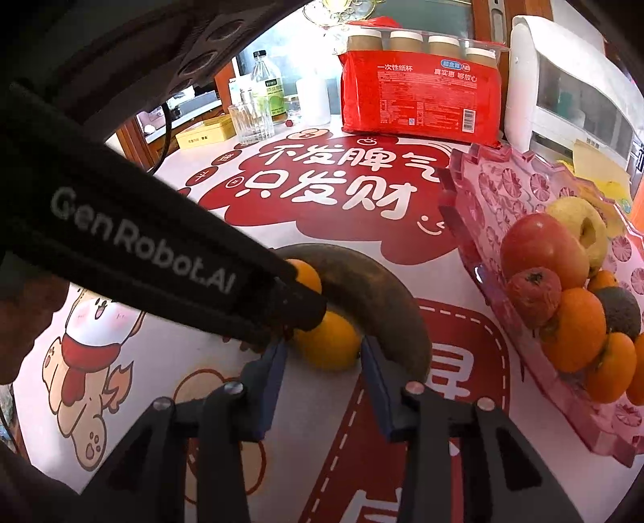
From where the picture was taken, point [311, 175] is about 0.284m away.
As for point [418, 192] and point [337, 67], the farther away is point [337, 67].
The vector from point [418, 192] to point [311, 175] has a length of 0.129m.
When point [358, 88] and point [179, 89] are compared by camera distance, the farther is point [358, 88].
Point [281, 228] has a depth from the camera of 0.221m.
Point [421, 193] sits 0.236m from the camera.
